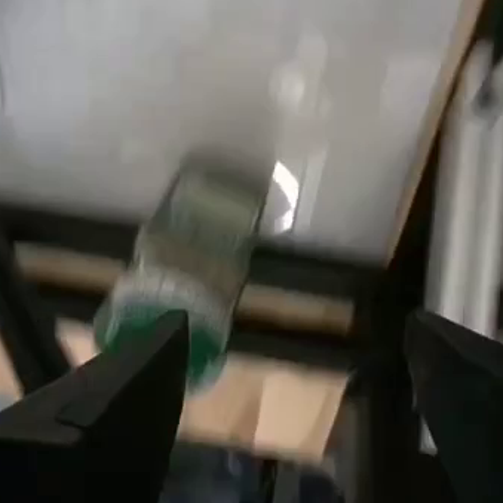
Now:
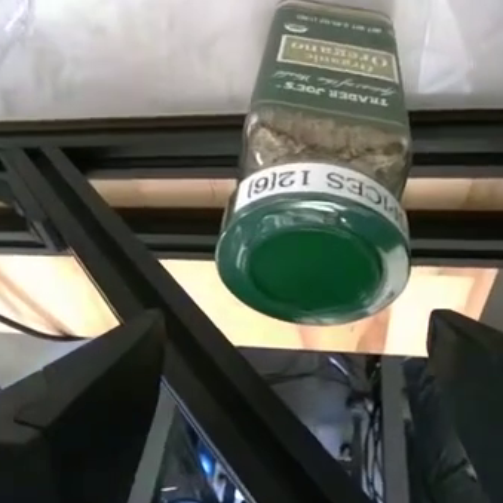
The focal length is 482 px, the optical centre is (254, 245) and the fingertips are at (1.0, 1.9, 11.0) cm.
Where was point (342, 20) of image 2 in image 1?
[226, 183]
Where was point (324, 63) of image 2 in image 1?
[202, 213]
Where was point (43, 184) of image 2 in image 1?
out of view
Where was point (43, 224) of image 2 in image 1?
out of view
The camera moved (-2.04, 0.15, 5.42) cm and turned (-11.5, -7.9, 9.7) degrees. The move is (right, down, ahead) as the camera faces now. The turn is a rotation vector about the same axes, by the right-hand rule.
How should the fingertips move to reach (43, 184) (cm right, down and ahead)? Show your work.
In image 1: out of view, so can't triangulate
Estimated depth ~ 18.8 cm
Right of the camera = (x - centre x) * depth / focal length = (43 - 254) * 18.8 / 482 = -8.2 cm
Down from the camera = (y - centre y) * depth / focal length = (184 - 245) * 18.8 / 482 = -2.4 cm
From the fingertips = (right, down, depth) - fingertips = (-8.2, -2.4, 18.8) - (1.0, 1.9, 11.0) = (-9.2, -4.3, 7.8) cm
Would closing now pinch that exact spot? no
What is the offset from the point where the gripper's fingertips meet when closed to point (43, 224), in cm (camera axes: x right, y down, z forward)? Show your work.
In image 1: out of view, so can't triangulate
Estimated depth ~ 17.9 cm
Right of the camera = (x - centre x) * depth / focal length = (43 - 254) * 17.9 / 482 = -7.8 cm
Down from the camera = (y - centre y) * depth / focal length = (224 - 245) * 17.9 / 482 = -0.8 cm
From the fingertips = (right, down, depth) - fingertips = (-7.8, -0.8, 17.9) - (1.0, 1.9, 11.0) = (-8.8, -2.7, 6.9) cm
Would closing now pinch that exact spot? no
